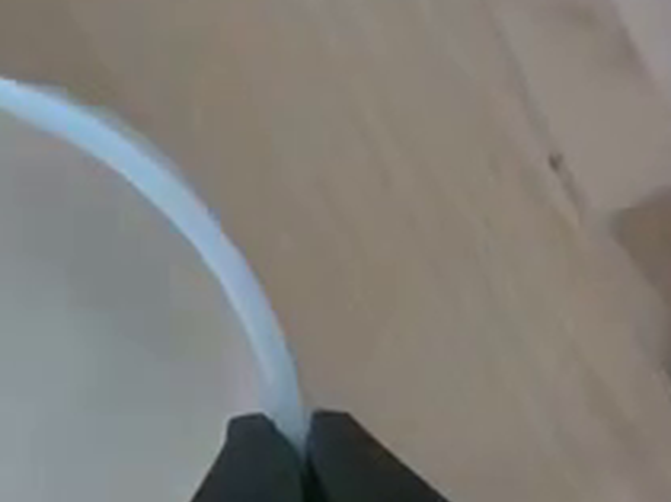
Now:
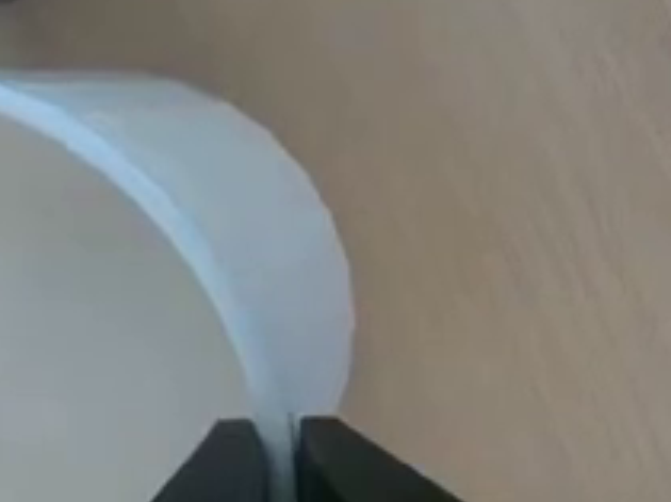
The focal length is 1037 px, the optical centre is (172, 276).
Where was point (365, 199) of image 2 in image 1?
[153, 96]
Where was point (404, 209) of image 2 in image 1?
[192, 102]
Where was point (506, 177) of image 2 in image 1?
[289, 60]
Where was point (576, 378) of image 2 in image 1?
[379, 261]
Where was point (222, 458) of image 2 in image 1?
on the gripper
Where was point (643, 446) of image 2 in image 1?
[453, 324]
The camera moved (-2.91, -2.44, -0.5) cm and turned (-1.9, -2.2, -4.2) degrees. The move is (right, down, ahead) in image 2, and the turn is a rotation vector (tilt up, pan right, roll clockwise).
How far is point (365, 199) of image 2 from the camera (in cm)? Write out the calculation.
Same point in image 1: (153, 96)
Lens distortion: small
Corrected for the turn = (153, 96) rotated by (1.9, 2.2, 4.2) degrees = (207, 61)
Disparity in x = 207 - 365 = -158 px
Pixels from centre = 207 - 172 = 35 px
Depth = (focal length * move right - pixels from centre * move ahead) / disparity = (1037 * (-2.91) - 35 * (-0.5)) / (-158) = (-3017.67 - (-17.5)) / (-158) = -3000.17 / (-158) = 19.0 cm
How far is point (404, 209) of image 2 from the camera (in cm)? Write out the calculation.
Same point in image 1: (192, 102)
Lens distortion: small
Corrected for the turn = (192, 102) rotated by (1.9, 2.2, 4.2) degrees = (246, 70)
Disparity in x = 246 - 404 = -158 px
Pixels from centre = 246 - 172 = 74 px
Depth = (focal length * move right - pixels from centre * move ahead) / disparity = (1037 * (-2.91) - 74 * (-0.5)) / (-158) = (-3017.67 - (-37)) / (-158) = -2980.67 / (-158) = 18.9 cm
